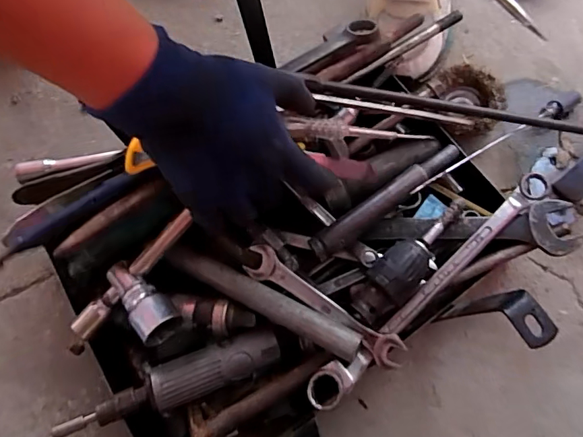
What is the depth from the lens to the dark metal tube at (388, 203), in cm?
41.2
